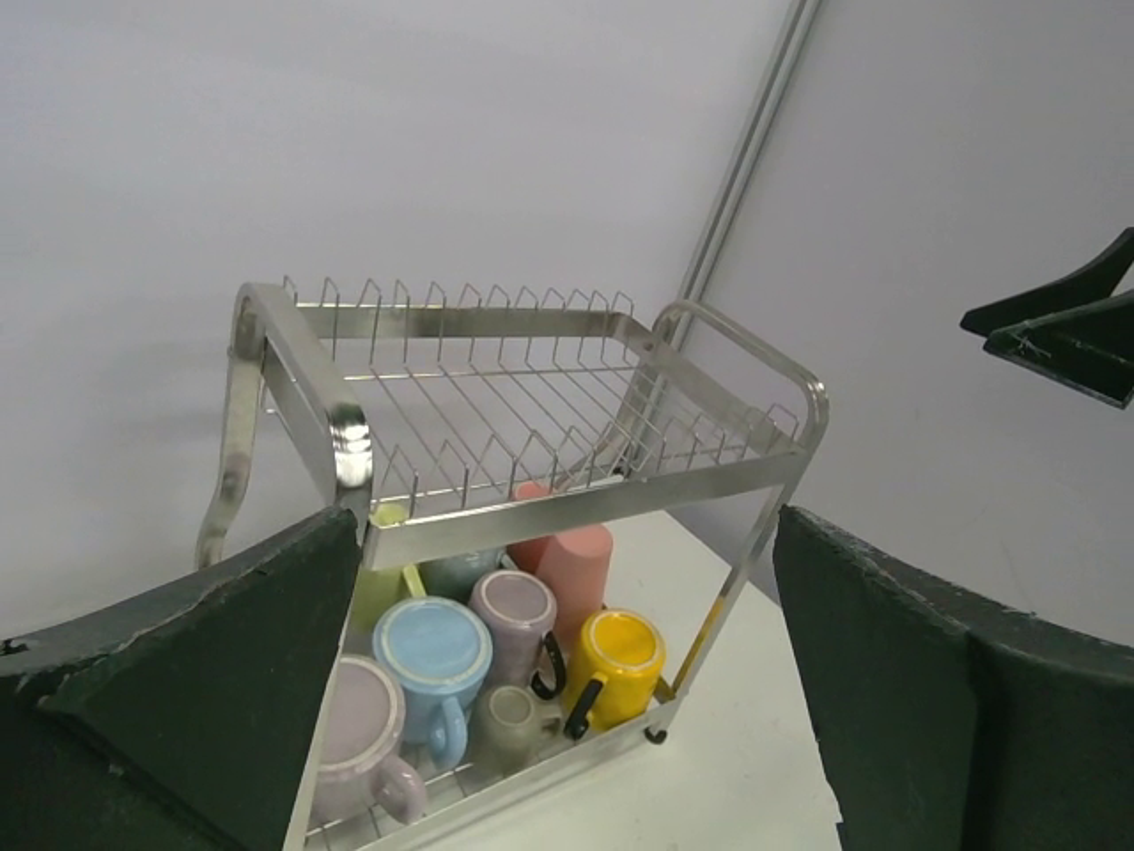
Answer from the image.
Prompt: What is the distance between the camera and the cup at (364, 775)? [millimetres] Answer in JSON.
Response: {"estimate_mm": 489}

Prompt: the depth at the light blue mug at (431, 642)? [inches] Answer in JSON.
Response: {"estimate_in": 23.2}

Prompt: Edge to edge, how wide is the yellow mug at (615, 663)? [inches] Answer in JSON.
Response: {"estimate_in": 3.2}

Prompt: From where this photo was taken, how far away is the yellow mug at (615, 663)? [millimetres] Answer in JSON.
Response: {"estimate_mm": 620}

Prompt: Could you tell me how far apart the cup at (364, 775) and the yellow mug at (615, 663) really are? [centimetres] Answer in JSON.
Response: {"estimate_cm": 23.1}

